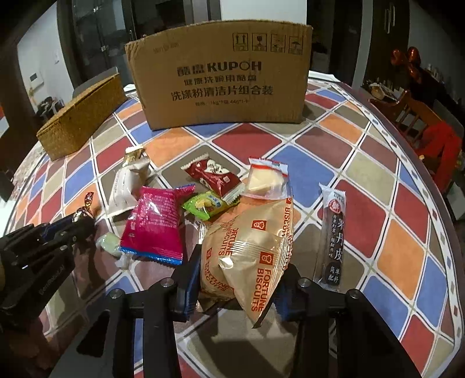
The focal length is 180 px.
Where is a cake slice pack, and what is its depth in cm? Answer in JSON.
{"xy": [267, 180], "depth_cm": 16.3}
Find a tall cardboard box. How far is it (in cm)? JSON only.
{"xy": [221, 76], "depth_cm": 18.1}
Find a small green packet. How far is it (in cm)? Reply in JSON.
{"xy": [203, 203], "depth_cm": 14.2}
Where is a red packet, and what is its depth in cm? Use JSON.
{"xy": [215, 174], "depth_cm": 15.7}
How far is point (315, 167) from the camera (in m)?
0.185
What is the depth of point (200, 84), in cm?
19.0
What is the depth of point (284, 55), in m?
0.153
